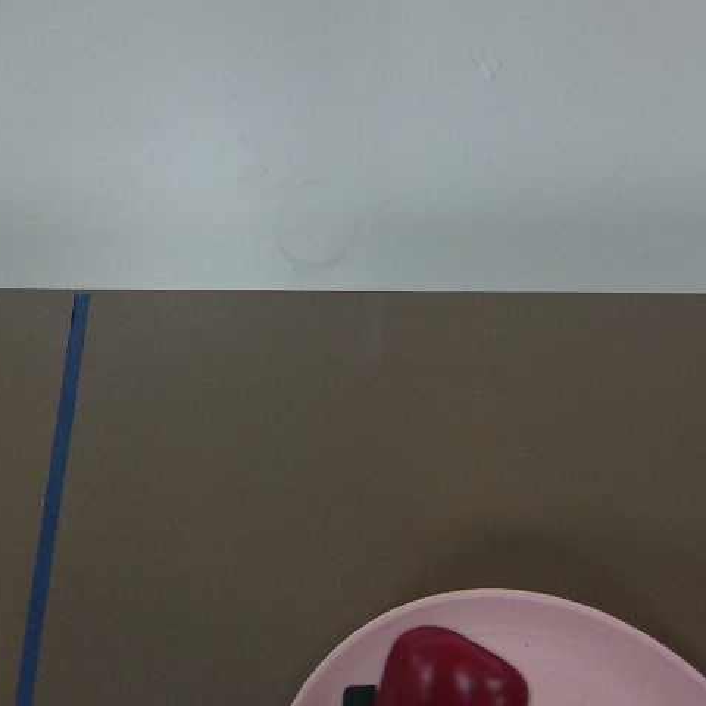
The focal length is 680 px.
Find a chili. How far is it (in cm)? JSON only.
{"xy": [447, 669], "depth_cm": 25.5}
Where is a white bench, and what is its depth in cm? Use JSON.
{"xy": [378, 133], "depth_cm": 44.7}
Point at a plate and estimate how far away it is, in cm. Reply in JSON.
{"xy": [599, 649], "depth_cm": 25.8}
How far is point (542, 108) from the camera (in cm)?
41.7
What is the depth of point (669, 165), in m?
0.39
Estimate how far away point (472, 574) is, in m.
0.29
